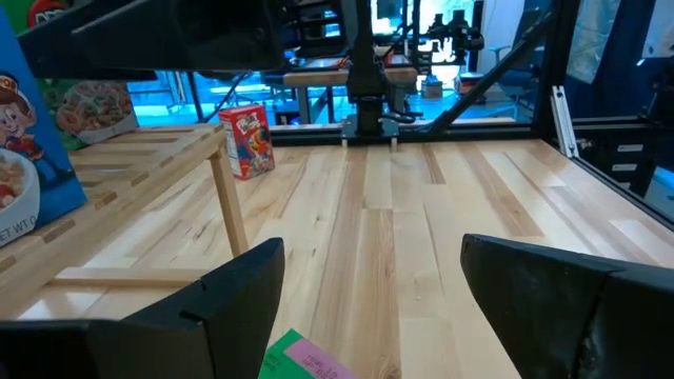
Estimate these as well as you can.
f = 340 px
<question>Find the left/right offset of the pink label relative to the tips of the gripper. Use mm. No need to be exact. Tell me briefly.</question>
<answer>About 41 millimetres left.</answer>
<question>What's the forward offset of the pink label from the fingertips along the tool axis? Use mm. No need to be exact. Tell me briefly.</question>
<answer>119 millimetres ahead.</answer>
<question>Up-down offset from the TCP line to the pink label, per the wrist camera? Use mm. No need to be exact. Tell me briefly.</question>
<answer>You need 161 millimetres down.</answer>
